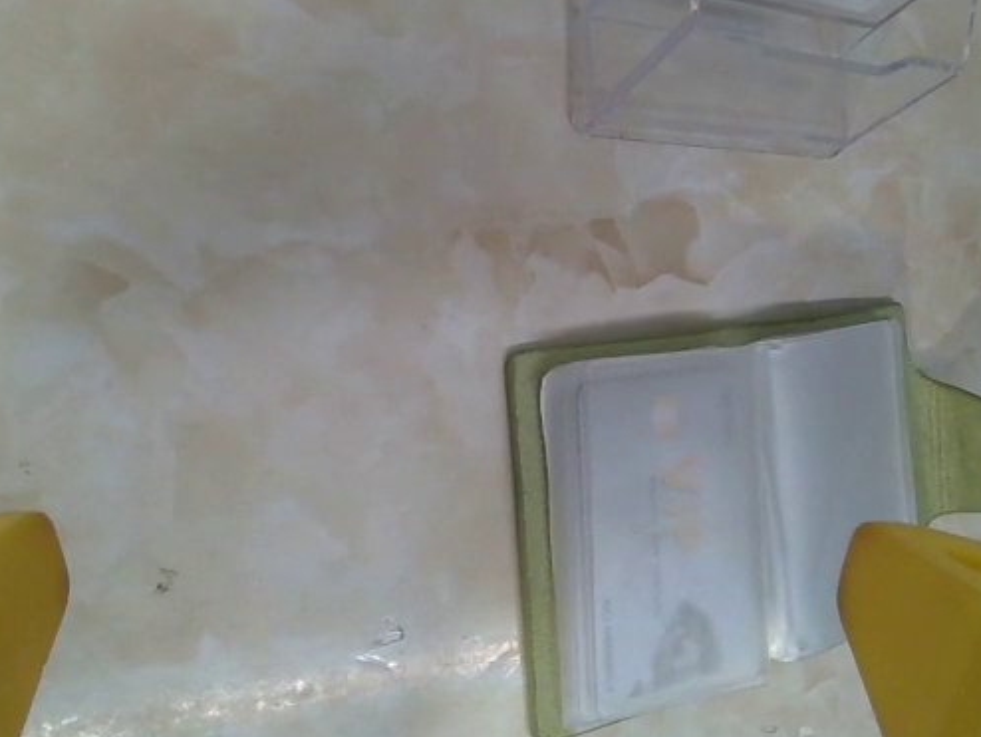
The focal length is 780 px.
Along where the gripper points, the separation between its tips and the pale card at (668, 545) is 9.1 centimeters.
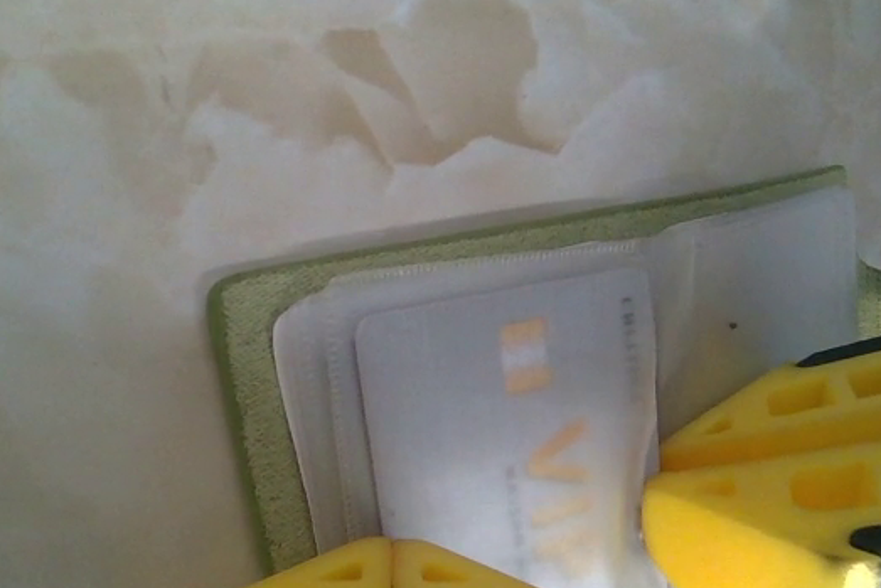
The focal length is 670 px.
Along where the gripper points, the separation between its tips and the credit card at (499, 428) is 1.9 centimeters.
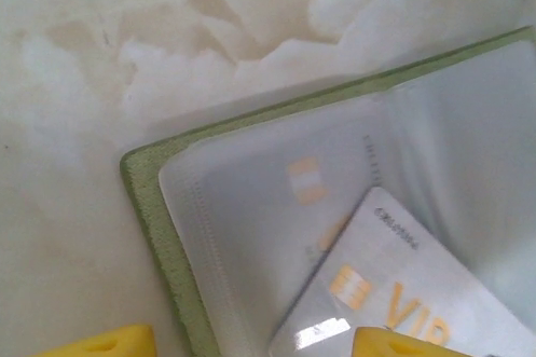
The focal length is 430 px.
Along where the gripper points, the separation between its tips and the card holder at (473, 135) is 6.5 centimeters.
